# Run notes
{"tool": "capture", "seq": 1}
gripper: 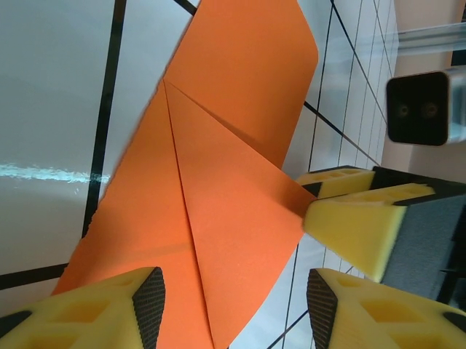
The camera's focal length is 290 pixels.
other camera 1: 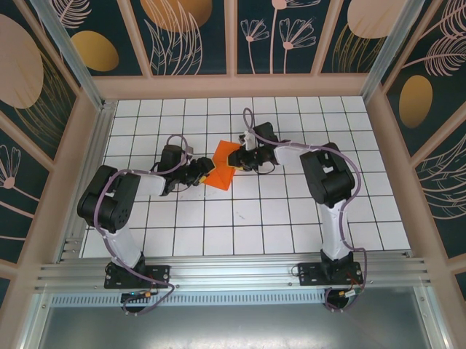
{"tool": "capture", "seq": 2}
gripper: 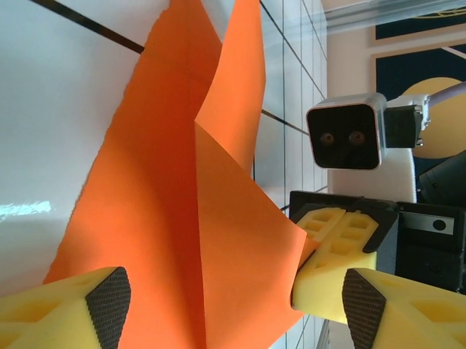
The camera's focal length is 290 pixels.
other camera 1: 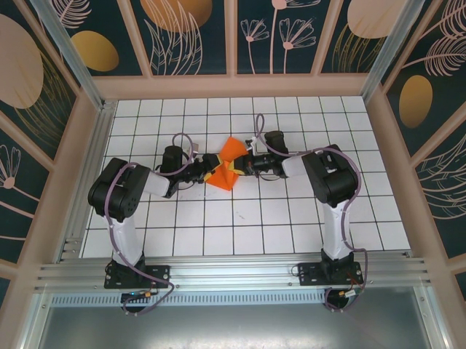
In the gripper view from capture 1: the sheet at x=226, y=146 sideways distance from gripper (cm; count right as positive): -0.4
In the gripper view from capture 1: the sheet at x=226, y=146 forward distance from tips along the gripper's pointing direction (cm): 5.9
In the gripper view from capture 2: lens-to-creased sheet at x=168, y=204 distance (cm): 14.1
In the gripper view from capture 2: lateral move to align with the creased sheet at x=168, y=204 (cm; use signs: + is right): -3.2
